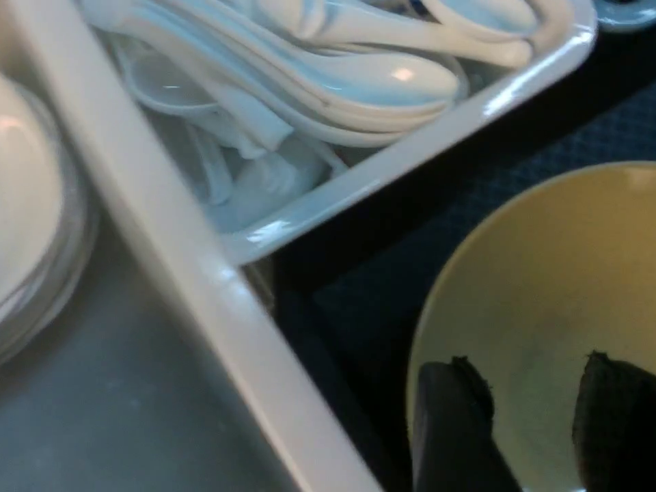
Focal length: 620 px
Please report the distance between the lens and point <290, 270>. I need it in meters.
The depth is 0.352 meters.
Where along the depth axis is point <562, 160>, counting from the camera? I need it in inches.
Roughly 15.3 inches from the viewpoint.
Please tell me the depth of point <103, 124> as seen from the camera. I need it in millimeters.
The depth is 233 millimeters.
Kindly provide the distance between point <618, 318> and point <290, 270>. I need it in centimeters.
18.4 centimeters or so.
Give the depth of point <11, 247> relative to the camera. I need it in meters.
It's roughly 0.269 meters from the lens.
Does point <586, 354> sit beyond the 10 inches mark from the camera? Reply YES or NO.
YES
